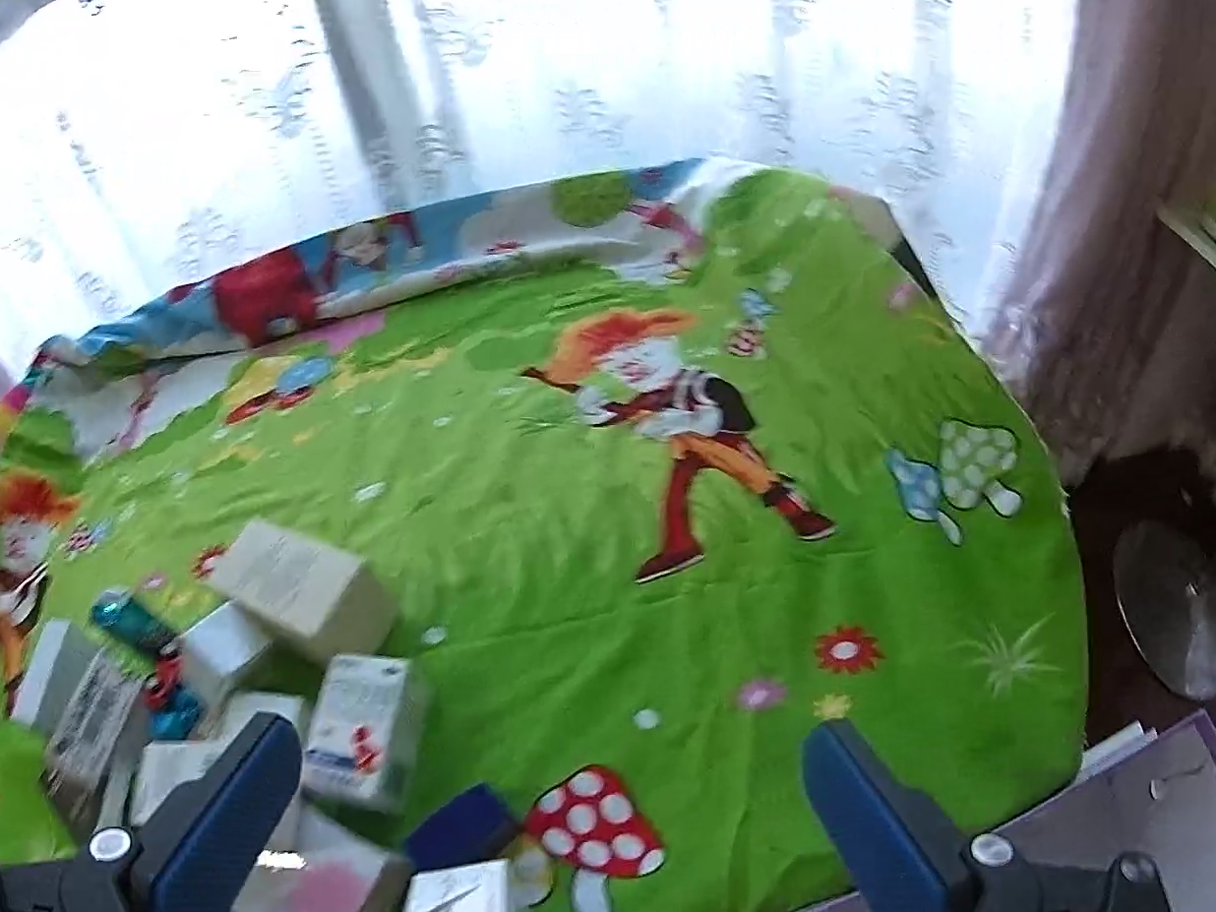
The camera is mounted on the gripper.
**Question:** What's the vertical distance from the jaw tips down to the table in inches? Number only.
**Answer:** 5.9

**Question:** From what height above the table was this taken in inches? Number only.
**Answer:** 10.8

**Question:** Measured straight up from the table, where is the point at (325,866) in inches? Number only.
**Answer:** 1.4

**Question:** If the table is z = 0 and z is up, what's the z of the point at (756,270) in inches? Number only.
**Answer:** 1.8

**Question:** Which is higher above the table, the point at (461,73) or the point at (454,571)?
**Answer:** point at (461,73)

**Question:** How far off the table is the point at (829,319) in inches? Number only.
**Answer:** 1.9

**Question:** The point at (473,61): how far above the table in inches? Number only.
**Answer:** 7.8

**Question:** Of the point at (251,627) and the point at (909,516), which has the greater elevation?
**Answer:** point at (251,627)

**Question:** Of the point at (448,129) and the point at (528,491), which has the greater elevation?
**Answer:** point at (448,129)

